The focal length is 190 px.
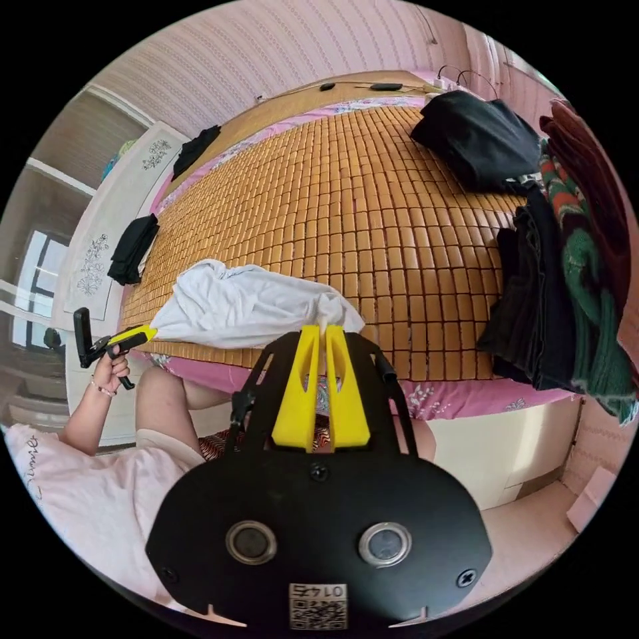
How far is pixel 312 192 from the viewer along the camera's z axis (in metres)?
0.334

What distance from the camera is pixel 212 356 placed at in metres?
0.351

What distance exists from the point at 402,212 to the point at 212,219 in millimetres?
527

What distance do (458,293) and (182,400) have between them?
711 mm

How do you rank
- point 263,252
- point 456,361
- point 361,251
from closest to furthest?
point 456,361
point 361,251
point 263,252

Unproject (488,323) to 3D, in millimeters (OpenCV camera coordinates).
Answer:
(228, -6, 196)

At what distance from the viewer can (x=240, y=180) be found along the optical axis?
0.451 m

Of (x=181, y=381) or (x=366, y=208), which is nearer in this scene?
(x=366, y=208)

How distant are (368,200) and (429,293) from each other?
0.654 ft

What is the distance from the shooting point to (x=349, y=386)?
7.7 centimetres

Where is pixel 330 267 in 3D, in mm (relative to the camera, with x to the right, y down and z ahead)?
(13, -96, 289)

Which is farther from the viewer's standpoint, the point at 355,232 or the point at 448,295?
the point at 355,232

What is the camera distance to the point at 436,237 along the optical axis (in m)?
0.238

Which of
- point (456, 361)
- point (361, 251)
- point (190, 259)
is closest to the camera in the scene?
point (456, 361)

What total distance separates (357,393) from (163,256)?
875mm

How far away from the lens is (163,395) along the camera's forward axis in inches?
16.23

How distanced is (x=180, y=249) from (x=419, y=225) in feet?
2.294

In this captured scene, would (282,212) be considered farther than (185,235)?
No

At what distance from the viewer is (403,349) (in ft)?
0.775

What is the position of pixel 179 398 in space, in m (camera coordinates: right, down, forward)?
(-0.432, 0.211, 0.446)

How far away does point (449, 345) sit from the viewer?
8.44 inches

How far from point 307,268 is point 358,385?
0.262 meters

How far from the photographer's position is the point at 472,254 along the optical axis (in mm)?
215
